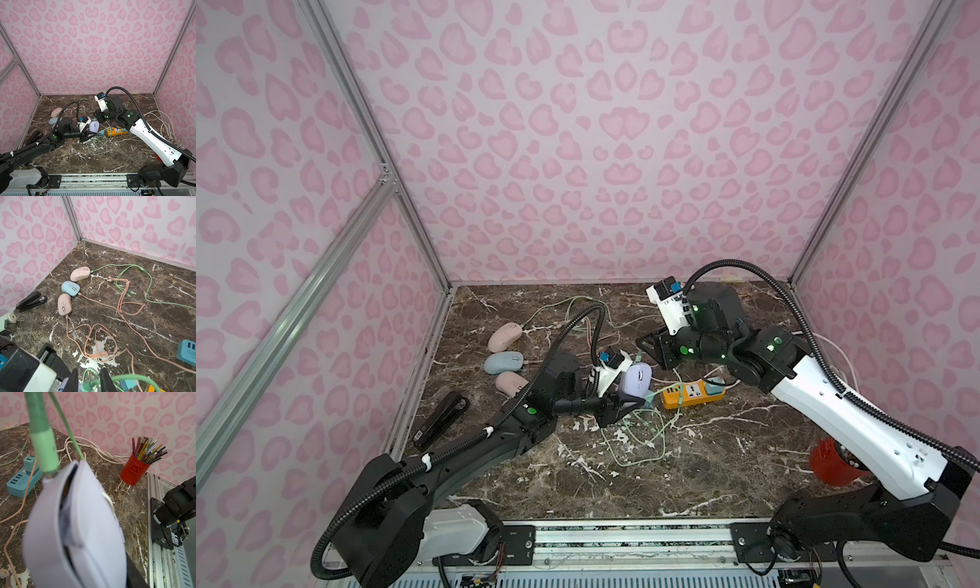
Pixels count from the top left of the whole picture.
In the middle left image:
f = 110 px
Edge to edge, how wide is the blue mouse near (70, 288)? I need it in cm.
5.8 cm
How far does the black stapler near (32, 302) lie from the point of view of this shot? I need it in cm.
58.3 cm
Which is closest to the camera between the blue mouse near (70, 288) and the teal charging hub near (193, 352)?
The teal charging hub
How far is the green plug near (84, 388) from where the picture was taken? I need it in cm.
7.7 cm
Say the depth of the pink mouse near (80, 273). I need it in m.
0.553 m
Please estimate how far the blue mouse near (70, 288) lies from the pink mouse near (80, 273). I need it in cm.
8.6 cm
